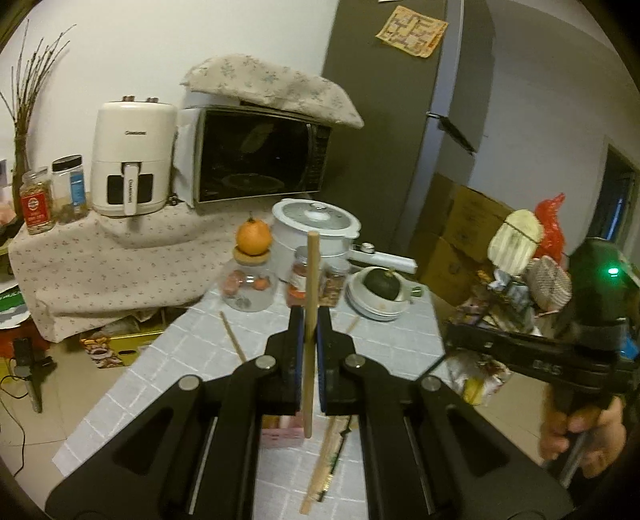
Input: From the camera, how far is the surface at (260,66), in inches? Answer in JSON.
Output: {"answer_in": 18.5}
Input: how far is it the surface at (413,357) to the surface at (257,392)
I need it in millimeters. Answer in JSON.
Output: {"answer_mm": 545}
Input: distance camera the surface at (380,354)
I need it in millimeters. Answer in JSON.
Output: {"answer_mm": 495}
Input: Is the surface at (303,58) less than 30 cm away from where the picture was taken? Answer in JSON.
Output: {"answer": false}
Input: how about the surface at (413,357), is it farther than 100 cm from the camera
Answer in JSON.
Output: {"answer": false}
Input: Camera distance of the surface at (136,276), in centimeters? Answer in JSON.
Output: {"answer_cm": 55.1}
